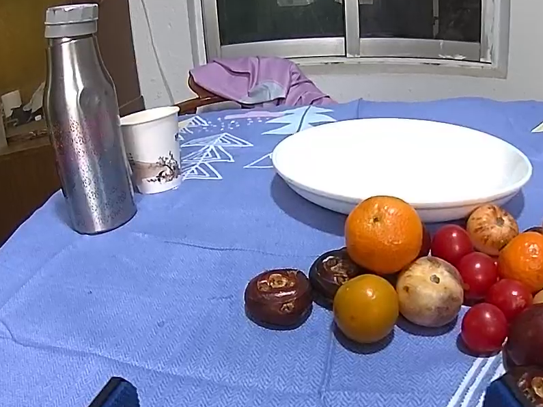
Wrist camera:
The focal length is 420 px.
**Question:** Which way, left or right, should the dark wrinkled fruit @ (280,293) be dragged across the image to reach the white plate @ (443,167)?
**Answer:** Right

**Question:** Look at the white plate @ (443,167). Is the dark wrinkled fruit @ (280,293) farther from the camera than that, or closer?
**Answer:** Closer

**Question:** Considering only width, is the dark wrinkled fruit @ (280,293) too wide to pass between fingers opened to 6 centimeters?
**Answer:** No

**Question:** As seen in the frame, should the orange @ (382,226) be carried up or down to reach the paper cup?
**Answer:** Up

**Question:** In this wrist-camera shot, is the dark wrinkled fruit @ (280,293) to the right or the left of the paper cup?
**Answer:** Right

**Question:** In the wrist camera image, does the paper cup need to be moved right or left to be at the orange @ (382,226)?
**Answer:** Right

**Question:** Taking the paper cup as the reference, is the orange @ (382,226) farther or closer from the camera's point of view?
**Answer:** Closer

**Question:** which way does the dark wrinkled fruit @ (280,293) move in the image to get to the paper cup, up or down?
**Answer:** Up

